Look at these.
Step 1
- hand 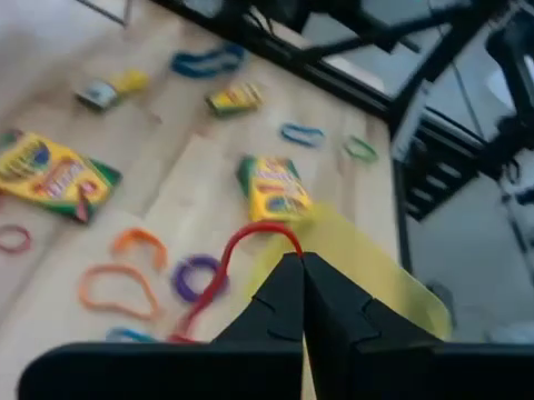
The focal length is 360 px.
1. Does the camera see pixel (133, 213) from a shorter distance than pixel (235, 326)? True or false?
False
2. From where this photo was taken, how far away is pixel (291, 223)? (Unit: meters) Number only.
0.413
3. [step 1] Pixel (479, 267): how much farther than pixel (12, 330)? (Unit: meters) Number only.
1.855
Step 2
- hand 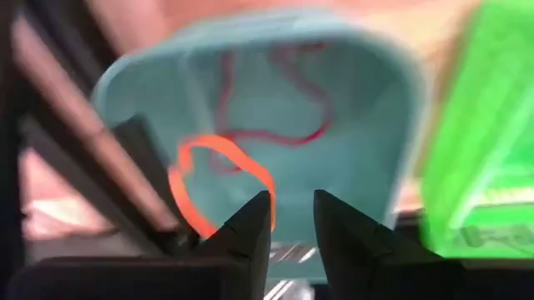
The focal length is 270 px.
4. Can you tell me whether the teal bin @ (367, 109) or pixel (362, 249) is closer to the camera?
pixel (362, 249)
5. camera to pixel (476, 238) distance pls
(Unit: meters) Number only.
0.170
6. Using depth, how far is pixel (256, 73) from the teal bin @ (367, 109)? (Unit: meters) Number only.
0.059
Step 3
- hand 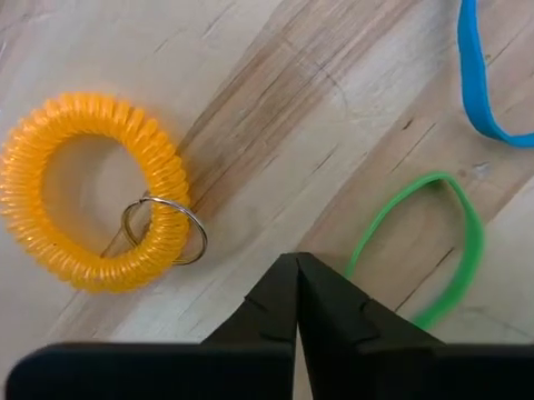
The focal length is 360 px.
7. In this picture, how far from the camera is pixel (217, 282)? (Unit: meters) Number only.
0.111
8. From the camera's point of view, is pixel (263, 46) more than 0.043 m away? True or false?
True
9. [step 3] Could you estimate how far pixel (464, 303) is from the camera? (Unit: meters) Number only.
0.116
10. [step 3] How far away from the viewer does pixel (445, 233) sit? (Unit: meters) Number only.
0.109
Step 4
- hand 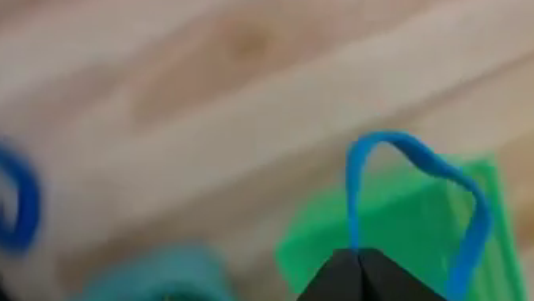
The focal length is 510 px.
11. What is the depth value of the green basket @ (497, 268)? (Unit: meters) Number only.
0.267
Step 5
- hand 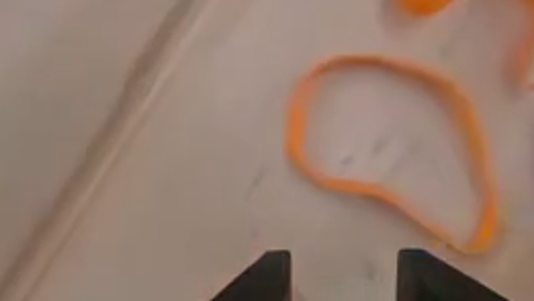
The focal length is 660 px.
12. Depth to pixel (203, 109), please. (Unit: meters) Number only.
0.179
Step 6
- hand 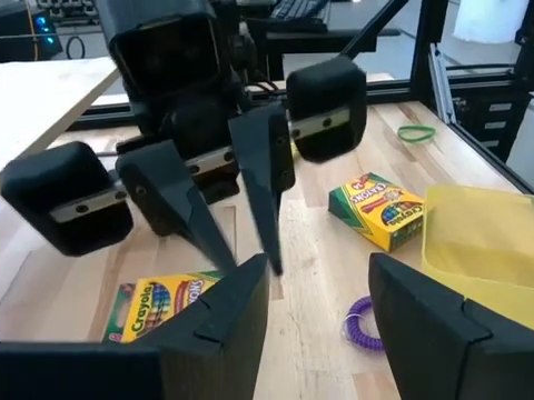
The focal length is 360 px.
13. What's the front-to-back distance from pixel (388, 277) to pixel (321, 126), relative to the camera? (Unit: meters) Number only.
0.124
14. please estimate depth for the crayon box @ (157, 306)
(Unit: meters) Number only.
0.331
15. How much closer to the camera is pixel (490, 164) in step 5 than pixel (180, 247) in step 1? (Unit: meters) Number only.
0.175
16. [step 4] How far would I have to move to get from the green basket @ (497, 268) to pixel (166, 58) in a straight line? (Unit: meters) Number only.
0.208
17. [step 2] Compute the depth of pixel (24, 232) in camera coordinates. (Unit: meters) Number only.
0.084
